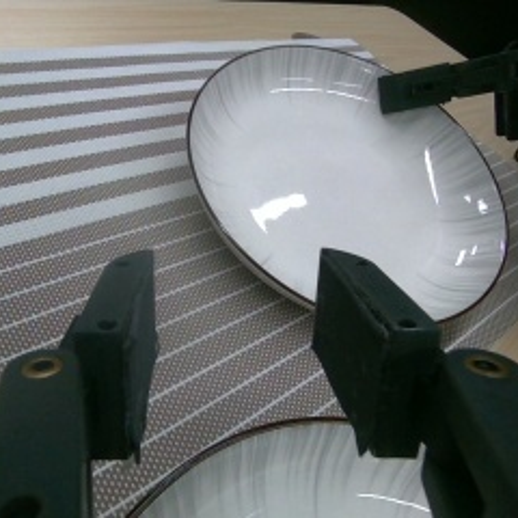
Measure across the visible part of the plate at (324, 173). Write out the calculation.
Real size ≈ 17.9 cm
Edges: (203, 89), (486, 288)
Size in pixels = sqrt((486 - 203)^2 + (288 - 89)^2) = 346 px
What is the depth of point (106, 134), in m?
0.269
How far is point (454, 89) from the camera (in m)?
0.270
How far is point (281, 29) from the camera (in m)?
0.452
